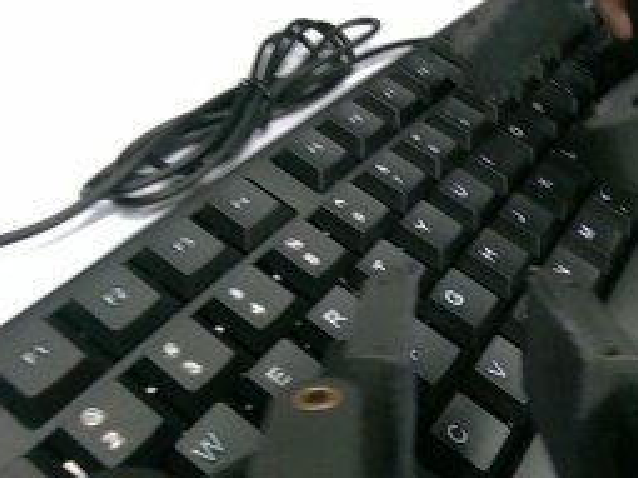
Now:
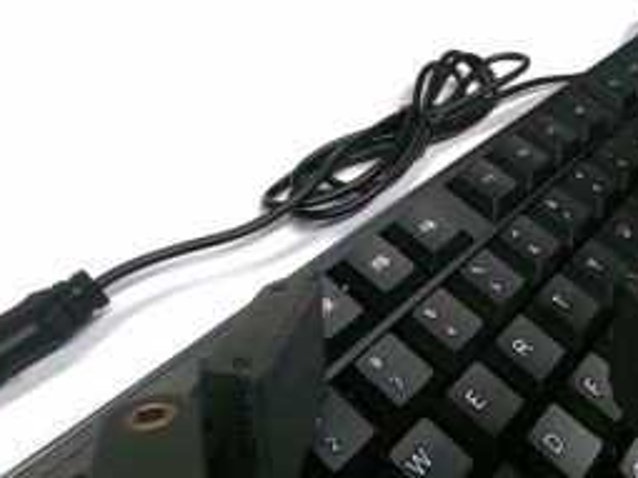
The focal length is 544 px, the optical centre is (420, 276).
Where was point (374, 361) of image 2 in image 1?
[168, 349]
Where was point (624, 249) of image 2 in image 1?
[459, 209]
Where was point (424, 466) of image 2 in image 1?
[216, 453]
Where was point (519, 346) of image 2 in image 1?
[332, 318]
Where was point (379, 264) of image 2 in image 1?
[183, 246]
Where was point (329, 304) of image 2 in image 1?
[120, 293]
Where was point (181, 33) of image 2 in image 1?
out of view
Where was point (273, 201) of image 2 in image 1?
[91, 191]
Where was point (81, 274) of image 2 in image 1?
out of view
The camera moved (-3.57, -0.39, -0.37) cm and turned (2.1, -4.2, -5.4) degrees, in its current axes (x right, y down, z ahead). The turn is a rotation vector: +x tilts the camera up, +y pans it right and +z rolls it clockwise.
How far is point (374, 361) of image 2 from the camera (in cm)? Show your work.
In image 1: (168, 349)
Lens distortion: small
With the camera's turn undone = (168, 349) rotated by (-2.1, 4.2, 5.4) degrees = (207, 345)
Parallax in x = 207 − 374 = -167 px
Pixels from centre = 207 − 420 = -213 px
Depth = (focal length × move right − pixels from centre × move ahead) / parallax = (544 × (-3.57) − (-213) × (-0.37)) / (-167) = (-1942.08 − 78.81) / (-167) = -2020.89 / (-167) = 12.1 cm
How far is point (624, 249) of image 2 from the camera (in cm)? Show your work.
In image 1: (459, 209)
Lens distortion: small
With the camera's turn undone = (459, 209) rotated by (-2.1, 4.2, 5.4) degrees = (504, 235)
Parallax in x = 504 − 624 = -120 px
Pixels from centre = 504 − 420 = 84 px
Depth = (focal length × move right − pixels from centre × move ahead) / parallax = (544 × (-3.57) − 84 × (-0.37)) / (-120) = (-1942.08 − (-31.08)) / (-120) = -1911 / (-120) = 15.9 cm
